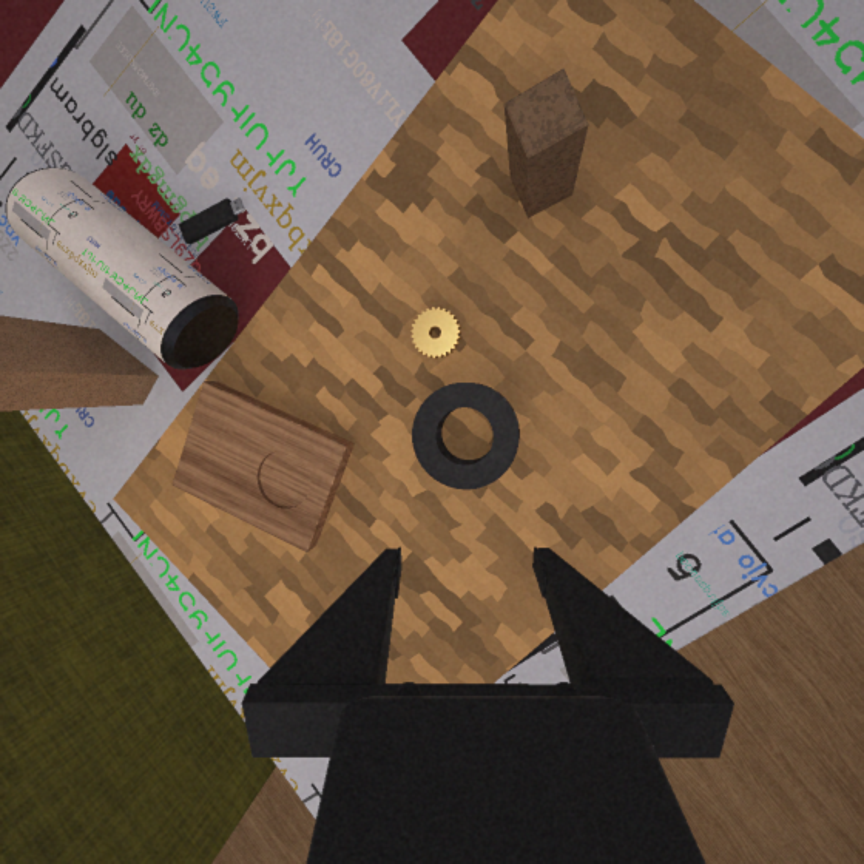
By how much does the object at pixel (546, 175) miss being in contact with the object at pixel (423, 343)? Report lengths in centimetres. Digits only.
6.5
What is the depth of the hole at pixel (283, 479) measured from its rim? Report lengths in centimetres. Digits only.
0.3
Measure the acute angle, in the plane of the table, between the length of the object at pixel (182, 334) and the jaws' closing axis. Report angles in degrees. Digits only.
39
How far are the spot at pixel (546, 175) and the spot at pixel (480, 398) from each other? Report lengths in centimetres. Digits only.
11.0
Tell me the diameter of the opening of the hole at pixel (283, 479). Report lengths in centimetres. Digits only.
3.7
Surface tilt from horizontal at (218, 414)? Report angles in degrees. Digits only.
0
